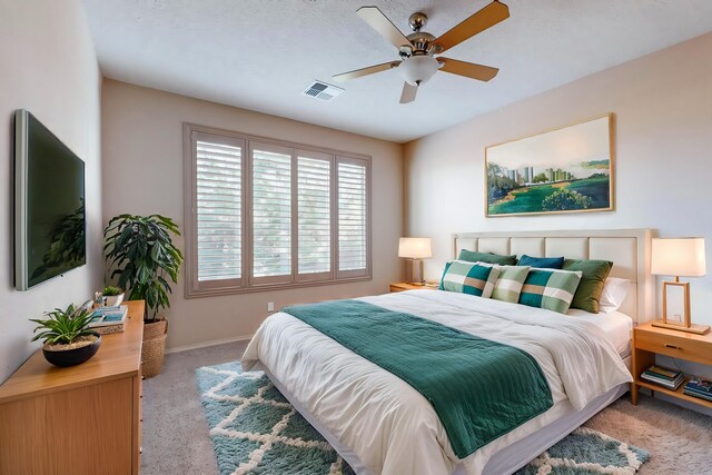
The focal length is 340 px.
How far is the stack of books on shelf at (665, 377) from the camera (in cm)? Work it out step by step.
Opposite edges: (643, 371), (682, 382)
Real size ≈ 29.6 cm
Size in the image = √((682 - 643)² + (382 - 371)²) = 41 px
Distance from the camera = focal length · real size / size in the image = 340 · 29.6 / 41 = 245.5 cm
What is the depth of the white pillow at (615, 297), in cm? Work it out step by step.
Opposite edges: (620, 278), (608, 312)
Real size ≈ 30.2 cm
Size in the image = √((620 - 608)² + (312 - 278)²) = 36 px
Distance from the camera = focal length · real size / size in the image = 340 · 30.2 / 36 = 285.2 cm
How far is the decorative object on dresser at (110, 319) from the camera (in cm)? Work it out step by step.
Opposite edges: (89, 323), (126, 323)
Real size ≈ 20.9 cm
Size in the image = 126 - 89 = 37 px
Distance from the camera = focal length · real size / size in the image = 340 · 20.9 / 37 = 192.1 cm
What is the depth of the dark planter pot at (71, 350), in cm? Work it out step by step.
Opposite edges: (43, 356), (101, 340)
Real size ≈ 24.0 cm
Size in the image = √((101 - 43)² + (356 - 340)²) = 60 px
Distance from the camera = focal length · real size / size in the image = 340 · 24.0 / 60 = 136.0 cm
